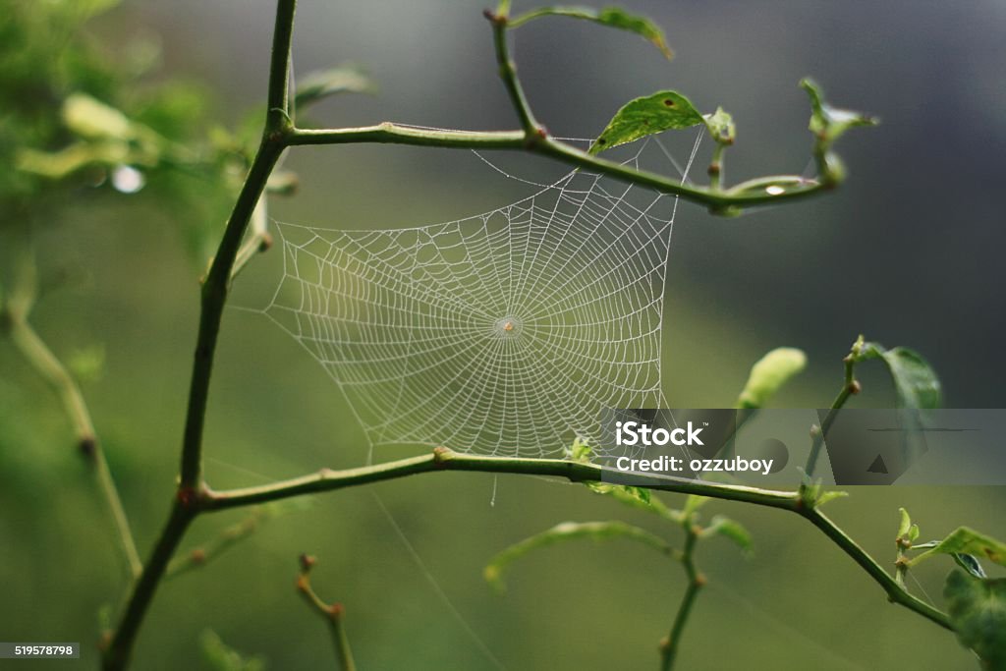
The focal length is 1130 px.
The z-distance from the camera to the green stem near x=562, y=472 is 26cm.
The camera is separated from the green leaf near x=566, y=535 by 33cm.
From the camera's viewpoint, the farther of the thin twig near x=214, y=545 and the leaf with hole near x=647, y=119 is the thin twig.
